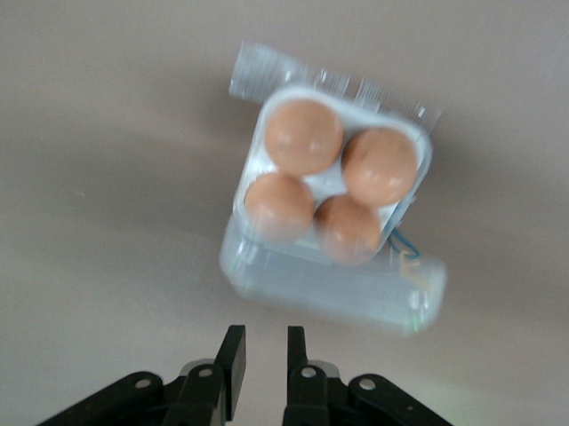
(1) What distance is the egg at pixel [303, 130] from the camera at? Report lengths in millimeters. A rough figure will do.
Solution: About 178 millimeters.
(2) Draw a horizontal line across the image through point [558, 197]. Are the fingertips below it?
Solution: Yes.
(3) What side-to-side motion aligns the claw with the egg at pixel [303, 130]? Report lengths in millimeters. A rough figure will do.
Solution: Close to 19 millimeters right.
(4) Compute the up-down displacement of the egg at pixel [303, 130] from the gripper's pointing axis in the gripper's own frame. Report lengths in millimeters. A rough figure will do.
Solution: 105 millimeters up relative to the gripper axis.
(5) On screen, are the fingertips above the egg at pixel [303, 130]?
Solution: No.
